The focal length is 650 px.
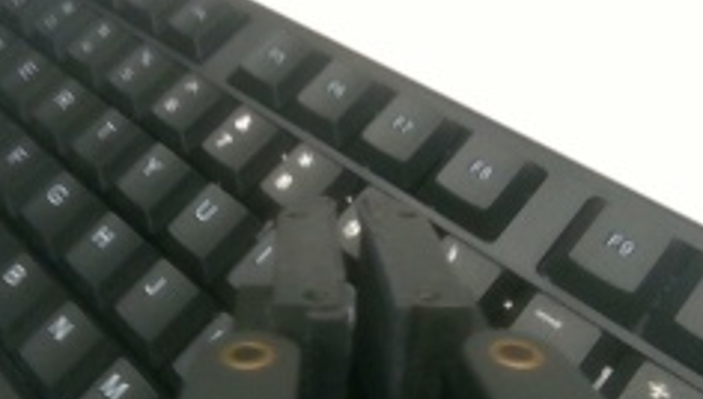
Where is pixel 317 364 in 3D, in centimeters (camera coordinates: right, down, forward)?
(-0.4, 1.9, 7.2)

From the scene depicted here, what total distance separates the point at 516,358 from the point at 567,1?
139mm

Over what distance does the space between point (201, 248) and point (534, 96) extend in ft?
0.30

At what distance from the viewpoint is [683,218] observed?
120 millimetres

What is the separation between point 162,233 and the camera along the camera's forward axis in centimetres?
13.7

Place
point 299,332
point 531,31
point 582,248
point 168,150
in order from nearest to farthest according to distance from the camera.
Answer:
point 299,332
point 582,248
point 168,150
point 531,31

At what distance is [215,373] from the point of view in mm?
62

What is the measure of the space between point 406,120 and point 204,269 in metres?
0.05

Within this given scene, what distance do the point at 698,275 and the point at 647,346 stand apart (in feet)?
0.05

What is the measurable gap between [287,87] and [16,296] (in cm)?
7.5

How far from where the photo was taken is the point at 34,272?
13.4cm

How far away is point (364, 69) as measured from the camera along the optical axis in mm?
150

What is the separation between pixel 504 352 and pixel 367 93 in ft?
0.28

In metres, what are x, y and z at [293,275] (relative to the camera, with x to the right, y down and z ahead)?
(-0.007, 0.009, 0.079)

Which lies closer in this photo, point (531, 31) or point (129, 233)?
point (129, 233)

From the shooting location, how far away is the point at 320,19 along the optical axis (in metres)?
0.19

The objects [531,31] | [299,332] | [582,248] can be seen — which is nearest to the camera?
[299,332]

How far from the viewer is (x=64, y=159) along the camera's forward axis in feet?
0.51

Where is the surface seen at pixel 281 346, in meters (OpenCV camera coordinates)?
(-0.007, 0.015, 0.067)

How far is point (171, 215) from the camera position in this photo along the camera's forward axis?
139 mm

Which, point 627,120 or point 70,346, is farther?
point 627,120

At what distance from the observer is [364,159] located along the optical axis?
0.453ft

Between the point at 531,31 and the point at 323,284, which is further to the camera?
the point at 531,31
